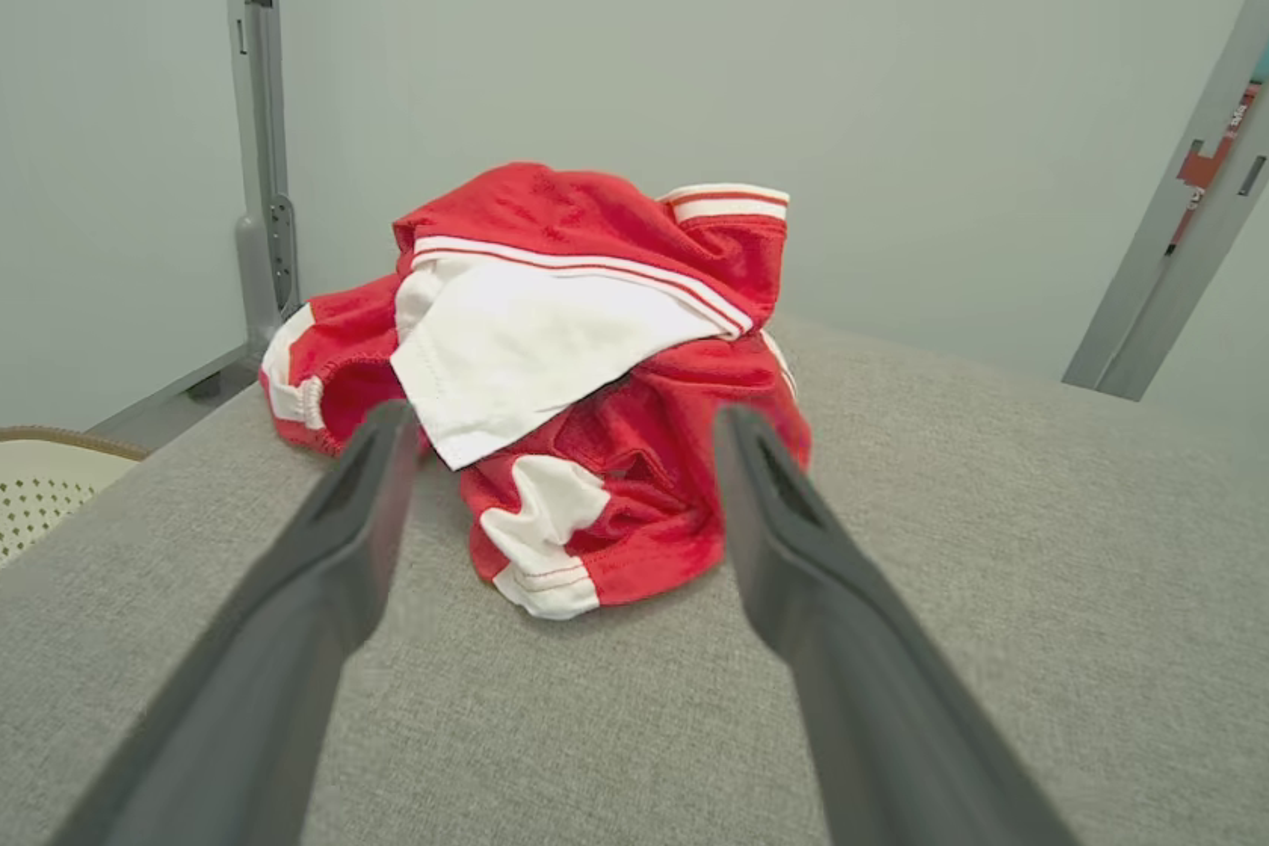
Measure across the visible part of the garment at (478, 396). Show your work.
Physical size ~ 21.9 cm
Endpoints: (274, 415), (785, 368)
Size in pixels = sqrt((785 - 274)**2 + (415 - 368)**2) = 513 px
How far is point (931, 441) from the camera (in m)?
0.369
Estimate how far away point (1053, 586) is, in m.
0.286
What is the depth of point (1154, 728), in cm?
23.4
